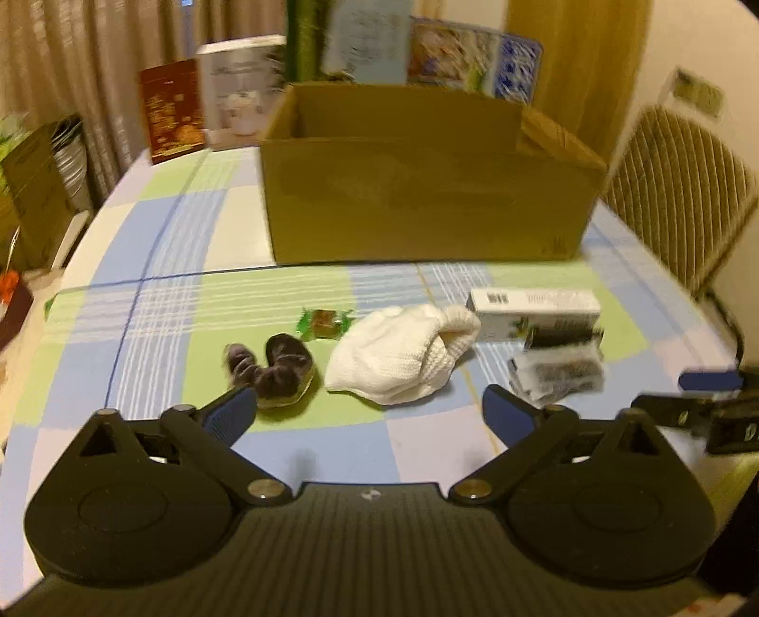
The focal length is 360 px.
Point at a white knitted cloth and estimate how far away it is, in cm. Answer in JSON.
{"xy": [399, 354], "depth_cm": 21.7}
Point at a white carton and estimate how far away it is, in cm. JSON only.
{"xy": [507, 313], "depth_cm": 26.5}
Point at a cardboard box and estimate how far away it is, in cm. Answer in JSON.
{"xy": [373, 172], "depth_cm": 27.4}
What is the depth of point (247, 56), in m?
0.423
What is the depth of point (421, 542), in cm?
4.7
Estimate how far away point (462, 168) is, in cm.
27.5
